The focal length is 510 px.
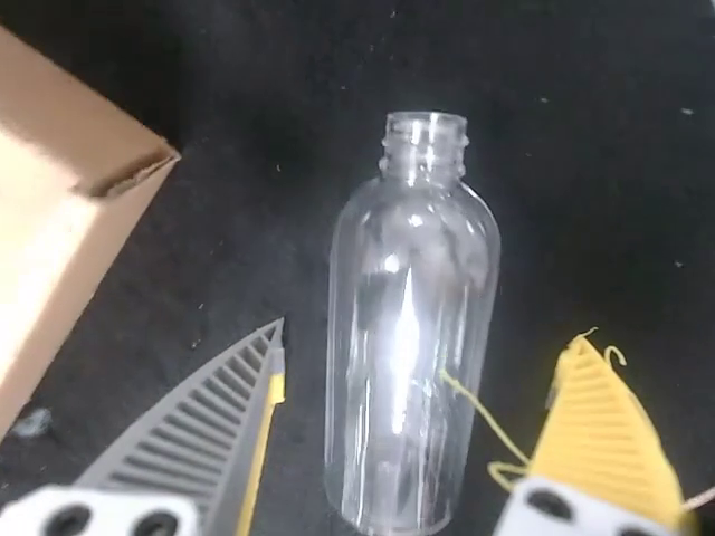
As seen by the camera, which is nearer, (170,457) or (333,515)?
(170,457)

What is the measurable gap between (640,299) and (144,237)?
0.508ft

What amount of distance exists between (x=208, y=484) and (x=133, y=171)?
2.74 inches

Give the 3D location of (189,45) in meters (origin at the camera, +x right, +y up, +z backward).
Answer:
(-0.043, 0.060, -0.140)

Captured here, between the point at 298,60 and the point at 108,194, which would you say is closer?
the point at 108,194

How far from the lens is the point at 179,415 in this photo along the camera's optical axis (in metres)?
0.093

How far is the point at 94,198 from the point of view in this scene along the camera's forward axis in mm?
97

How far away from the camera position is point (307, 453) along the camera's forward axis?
0.612 ft

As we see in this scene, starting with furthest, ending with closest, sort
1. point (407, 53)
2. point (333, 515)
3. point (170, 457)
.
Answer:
point (333, 515), point (407, 53), point (170, 457)

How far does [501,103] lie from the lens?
14.0 centimetres

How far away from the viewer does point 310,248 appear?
15.9cm

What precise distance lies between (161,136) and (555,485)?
13.0cm

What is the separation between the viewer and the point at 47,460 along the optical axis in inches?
7.46

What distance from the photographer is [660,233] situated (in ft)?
0.498

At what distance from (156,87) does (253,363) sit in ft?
0.278

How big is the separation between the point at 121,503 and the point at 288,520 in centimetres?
14.2

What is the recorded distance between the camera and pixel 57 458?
7.45 inches

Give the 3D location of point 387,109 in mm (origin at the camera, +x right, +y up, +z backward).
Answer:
(12, 43, -144)

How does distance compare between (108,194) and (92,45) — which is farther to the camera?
(92,45)

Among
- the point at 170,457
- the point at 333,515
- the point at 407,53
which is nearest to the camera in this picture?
the point at 170,457

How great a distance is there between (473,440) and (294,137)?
0.397ft

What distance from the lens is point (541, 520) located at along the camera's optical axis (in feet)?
0.232

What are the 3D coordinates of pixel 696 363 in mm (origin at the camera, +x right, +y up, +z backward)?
(116, -33, -169)
